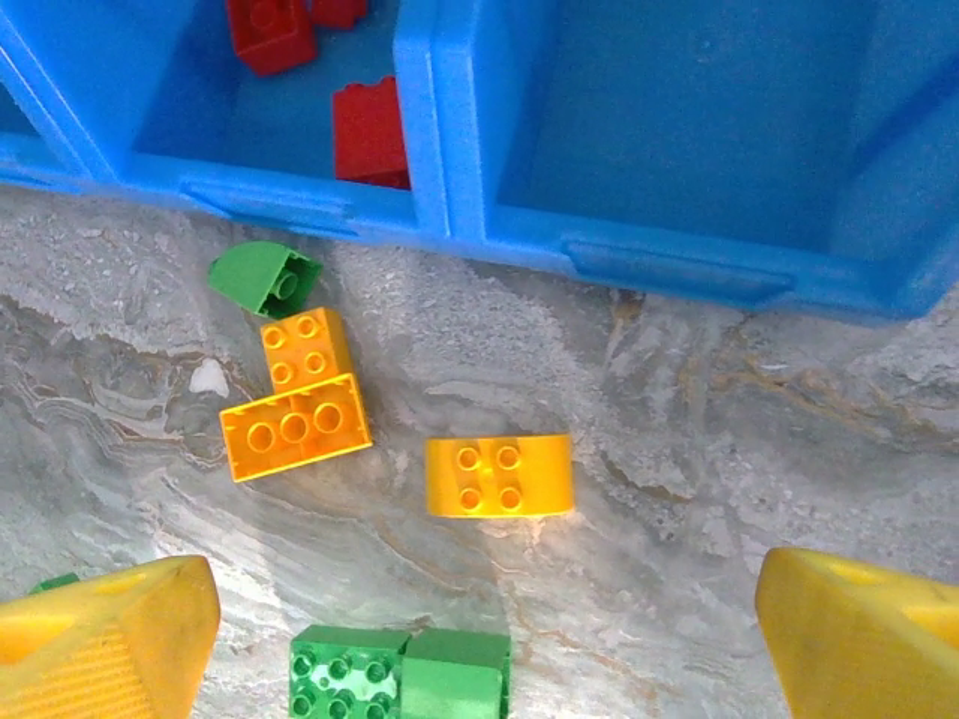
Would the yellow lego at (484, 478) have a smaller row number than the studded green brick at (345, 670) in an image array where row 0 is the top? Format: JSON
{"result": "yes"}

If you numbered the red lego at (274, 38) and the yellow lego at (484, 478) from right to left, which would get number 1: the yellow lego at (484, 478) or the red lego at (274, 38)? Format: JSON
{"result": "the yellow lego"}

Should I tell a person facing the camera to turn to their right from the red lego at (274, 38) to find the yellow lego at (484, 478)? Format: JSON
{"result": "no"}

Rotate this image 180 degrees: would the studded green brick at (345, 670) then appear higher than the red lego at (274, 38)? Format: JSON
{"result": "yes"}

